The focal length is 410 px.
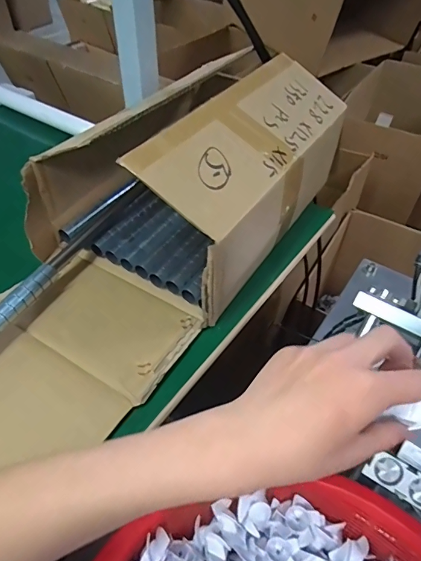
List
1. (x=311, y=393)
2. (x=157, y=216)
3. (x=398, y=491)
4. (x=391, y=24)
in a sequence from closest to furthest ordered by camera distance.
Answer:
1. (x=311, y=393)
2. (x=398, y=491)
3. (x=157, y=216)
4. (x=391, y=24)

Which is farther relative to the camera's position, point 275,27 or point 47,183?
point 275,27

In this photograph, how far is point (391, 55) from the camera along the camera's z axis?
1.755 metres

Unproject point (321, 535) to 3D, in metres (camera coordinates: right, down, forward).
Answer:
(0.118, 0.271, 0.439)

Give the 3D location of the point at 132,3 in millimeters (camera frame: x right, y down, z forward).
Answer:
(-99, -354, 529)

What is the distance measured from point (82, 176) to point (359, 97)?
4.108ft

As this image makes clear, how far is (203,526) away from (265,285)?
0.278m

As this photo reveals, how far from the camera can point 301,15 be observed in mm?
1383

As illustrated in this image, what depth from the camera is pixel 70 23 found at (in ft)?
7.442

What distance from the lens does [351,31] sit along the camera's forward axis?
5.130ft

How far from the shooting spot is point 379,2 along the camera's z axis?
5.018 feet

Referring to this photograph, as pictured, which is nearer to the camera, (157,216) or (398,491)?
(398,491)

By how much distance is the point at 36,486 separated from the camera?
25.9 centimetres

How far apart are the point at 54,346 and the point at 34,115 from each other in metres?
0.709

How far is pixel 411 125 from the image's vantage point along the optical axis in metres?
1.701

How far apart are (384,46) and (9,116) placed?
155.4 cm

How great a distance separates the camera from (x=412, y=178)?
1282 millimetres

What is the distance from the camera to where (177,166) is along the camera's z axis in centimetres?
40.7

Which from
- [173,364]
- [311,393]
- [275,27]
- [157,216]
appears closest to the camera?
[311,393]

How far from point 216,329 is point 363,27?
5.349ft

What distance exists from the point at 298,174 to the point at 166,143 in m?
0.170

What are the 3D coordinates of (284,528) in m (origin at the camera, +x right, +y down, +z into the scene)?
(0.079, 0.264, 0.439)

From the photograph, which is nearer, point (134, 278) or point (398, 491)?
point (398, 491)
